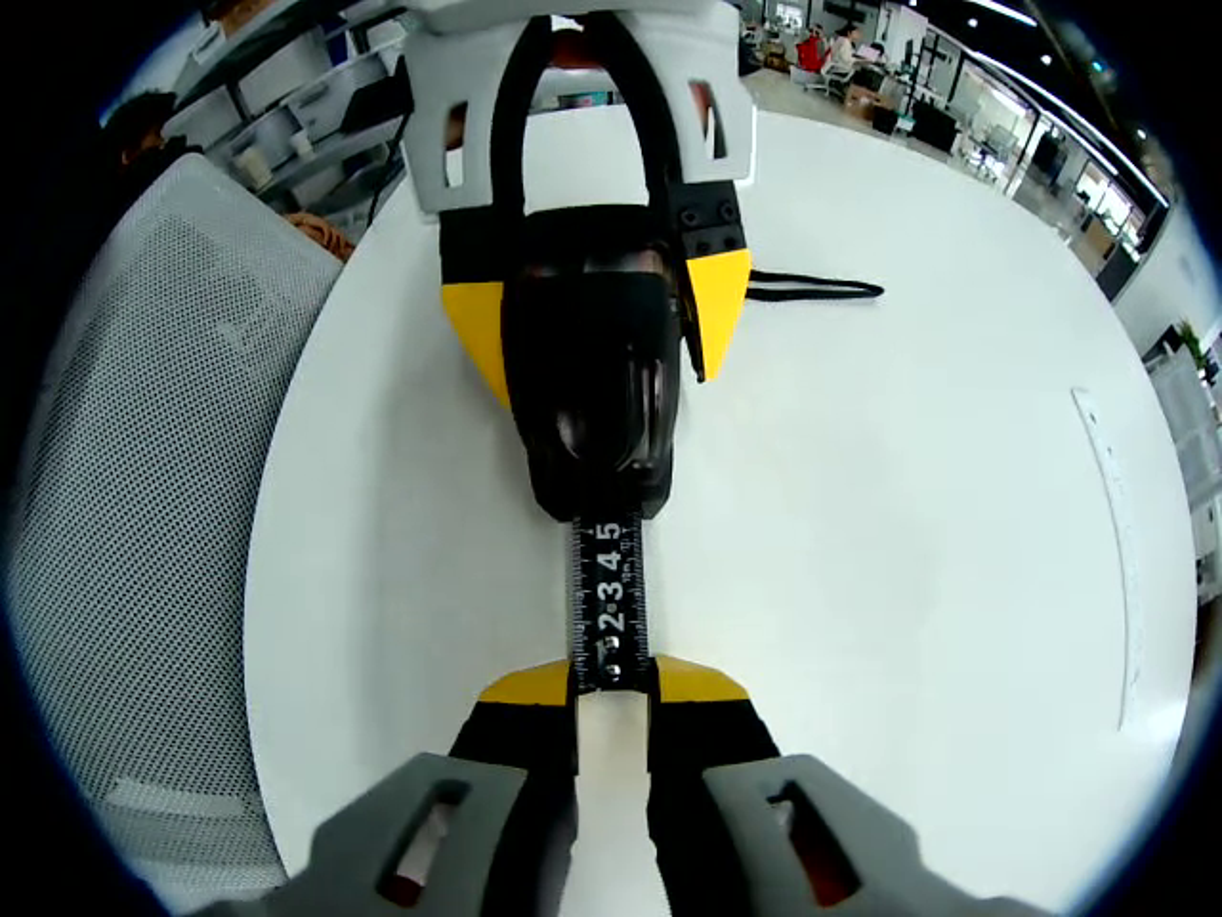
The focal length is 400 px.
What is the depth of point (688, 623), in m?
0.127
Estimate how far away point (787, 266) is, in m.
0.193
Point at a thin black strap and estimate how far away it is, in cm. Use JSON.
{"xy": [816, 287], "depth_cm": 18.6}
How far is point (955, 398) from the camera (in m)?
0.157
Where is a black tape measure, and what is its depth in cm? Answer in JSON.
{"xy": [608, 654], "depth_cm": 11.3}
